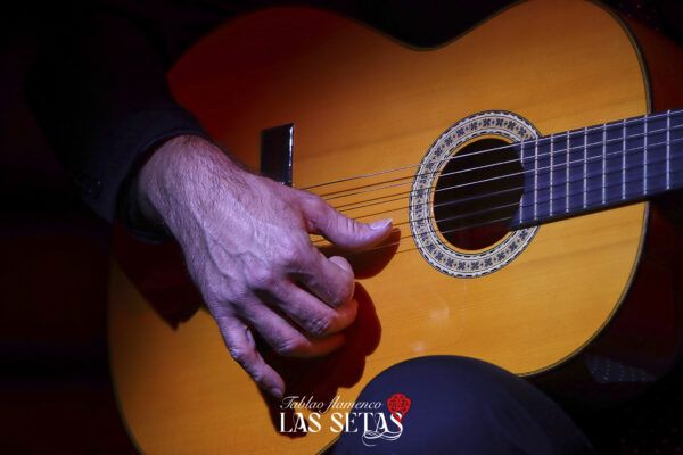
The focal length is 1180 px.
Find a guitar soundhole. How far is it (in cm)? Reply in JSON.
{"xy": [478, 193], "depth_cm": 96.0}
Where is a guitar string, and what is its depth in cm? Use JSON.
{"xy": [528, 141], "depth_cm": 87.9}
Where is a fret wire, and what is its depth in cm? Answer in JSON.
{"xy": [536, 180], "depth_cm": 86.7}
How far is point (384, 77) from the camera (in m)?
1.001
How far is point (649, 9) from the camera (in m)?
0.976
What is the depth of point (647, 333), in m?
0.826
